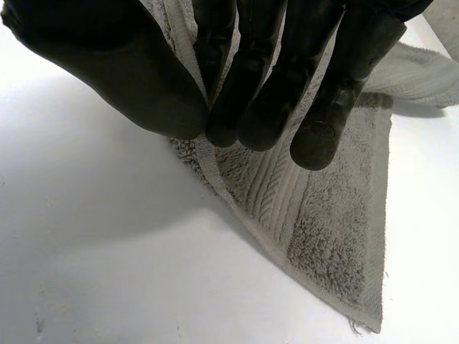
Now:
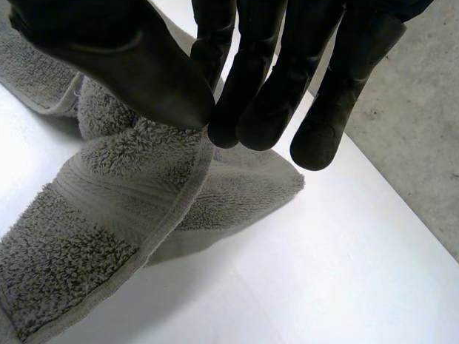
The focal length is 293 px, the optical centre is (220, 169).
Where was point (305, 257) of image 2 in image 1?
out of view
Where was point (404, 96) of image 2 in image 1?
out of view
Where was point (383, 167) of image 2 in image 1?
out of view
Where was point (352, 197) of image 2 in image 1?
out of view
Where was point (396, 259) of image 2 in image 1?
out of view
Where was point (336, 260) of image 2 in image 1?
out of view
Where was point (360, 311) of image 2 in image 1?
out of view
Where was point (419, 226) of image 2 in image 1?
out of view
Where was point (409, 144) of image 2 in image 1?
out of view
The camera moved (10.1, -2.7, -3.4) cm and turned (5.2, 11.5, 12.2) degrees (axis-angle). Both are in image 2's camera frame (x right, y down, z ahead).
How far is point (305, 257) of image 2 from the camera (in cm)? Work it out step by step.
Same point in image 1: out of view, so can't triangulate
Depth ≈ 32.3 cm
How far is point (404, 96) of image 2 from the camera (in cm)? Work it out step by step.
Same point in image 1: out of view, so can't triangulate
Depth ≈ 61.1 cm
